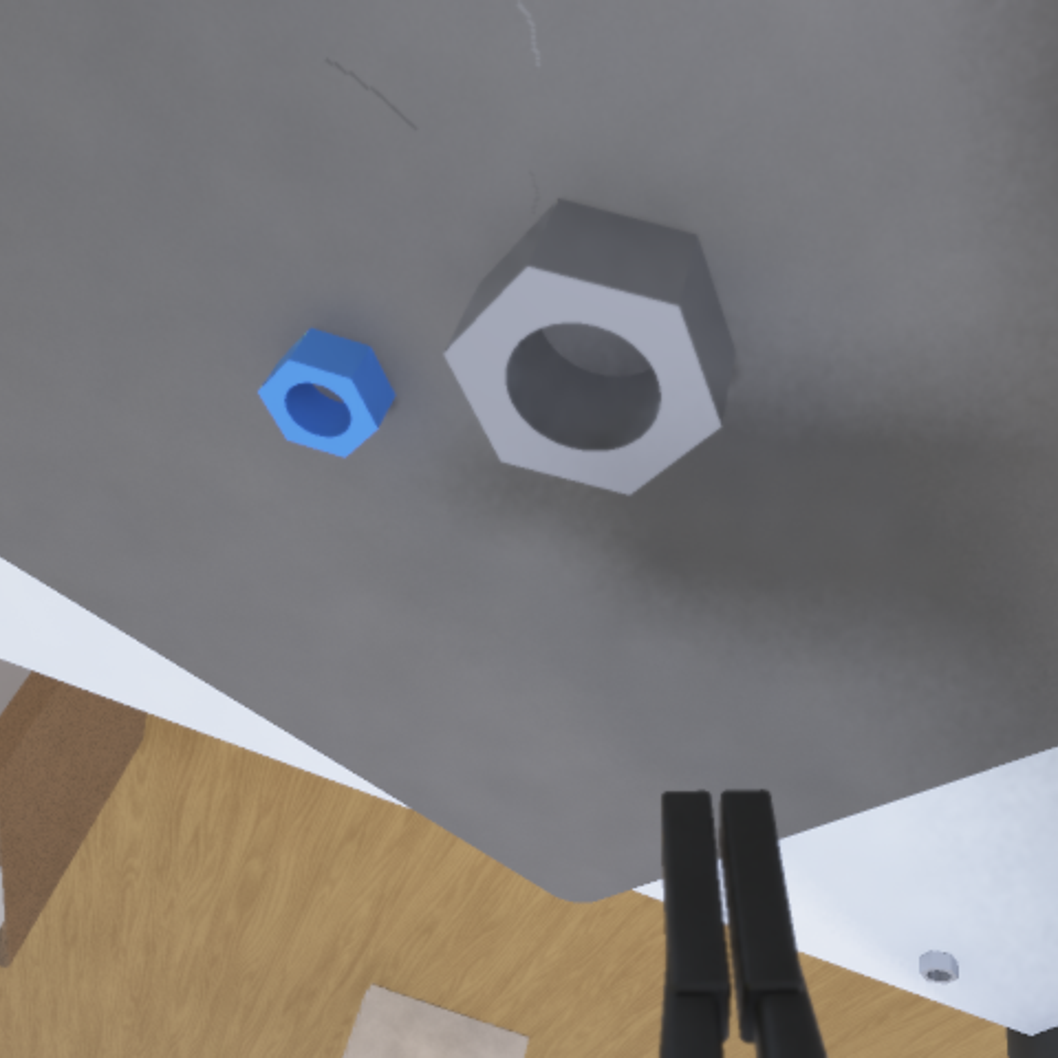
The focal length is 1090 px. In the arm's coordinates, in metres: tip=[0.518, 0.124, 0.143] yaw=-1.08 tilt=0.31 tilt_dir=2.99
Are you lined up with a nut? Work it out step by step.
Nut: pixel (569, 400)
Going straight down, the gripper lands at: (774, 385)
Error right in the picture ~ -0.034 m
Error up in the picture ~ 0.000 m
Picture right, in the arm's axes = (cos(yaw), sin(yaw)) = (cos(-1.08), sin(-1.08)) = (0.471, -0.882)
Picture up, in the arm's axes = (-sin(yaw), cos(yaw)) = (0.882, 0.471)
Move = error right * picture right + error up * picture up = -0.034 * (0.471, -0.882) + 0.000 * (0.882, 0.471) = (-0.016, 0.030) m
Target = tip + move = (0.518, 0.124) + (-0.016, 0.030) = (0.502, 0.154) m
Distance to move = sqrt((-0.016)**2 + 0.030**2) = 0.034 m
Lined up (within 0.02 m)? 0.034 >= 0.02, so no
